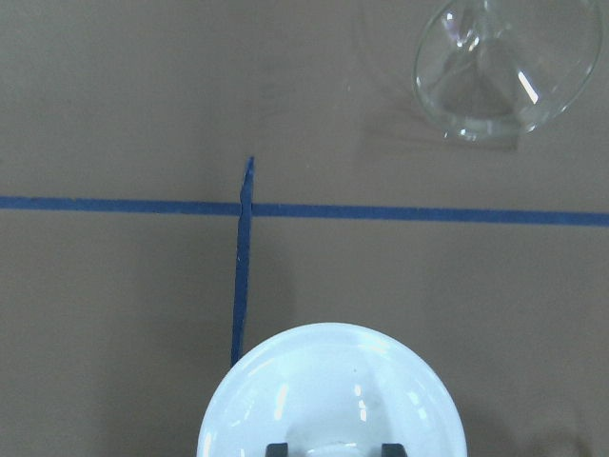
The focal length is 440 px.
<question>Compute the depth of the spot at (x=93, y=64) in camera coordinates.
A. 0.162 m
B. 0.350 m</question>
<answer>B</answer>
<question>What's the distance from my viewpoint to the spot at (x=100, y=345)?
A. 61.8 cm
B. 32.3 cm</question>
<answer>B</answer>
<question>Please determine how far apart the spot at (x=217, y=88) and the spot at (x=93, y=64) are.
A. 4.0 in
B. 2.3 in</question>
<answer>A</answer>
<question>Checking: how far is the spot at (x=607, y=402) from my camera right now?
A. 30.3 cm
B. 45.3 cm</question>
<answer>A</answer>
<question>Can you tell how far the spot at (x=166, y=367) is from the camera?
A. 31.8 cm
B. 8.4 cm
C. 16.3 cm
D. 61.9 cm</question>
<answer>A</answer>
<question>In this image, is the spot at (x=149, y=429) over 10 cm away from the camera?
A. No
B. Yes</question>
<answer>B</answer>
